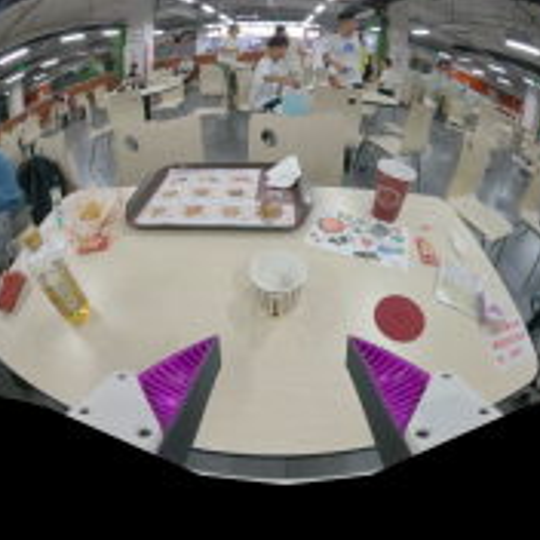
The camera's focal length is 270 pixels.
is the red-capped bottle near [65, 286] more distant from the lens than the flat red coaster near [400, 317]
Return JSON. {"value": false}
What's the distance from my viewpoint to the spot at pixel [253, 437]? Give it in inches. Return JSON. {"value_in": 10.6}
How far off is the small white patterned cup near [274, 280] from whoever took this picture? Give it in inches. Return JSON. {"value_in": 16.7}
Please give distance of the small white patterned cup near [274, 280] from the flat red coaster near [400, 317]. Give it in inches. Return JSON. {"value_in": 8.3}
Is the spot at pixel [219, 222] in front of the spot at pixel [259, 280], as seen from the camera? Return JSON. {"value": false}
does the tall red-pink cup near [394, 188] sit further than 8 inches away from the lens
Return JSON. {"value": true}
